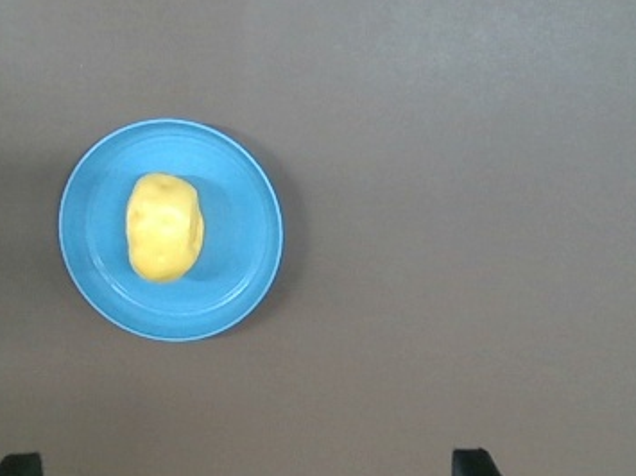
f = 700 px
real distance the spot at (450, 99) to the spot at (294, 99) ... 13 cm
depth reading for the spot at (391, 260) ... 62 cm
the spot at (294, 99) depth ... 59 cm
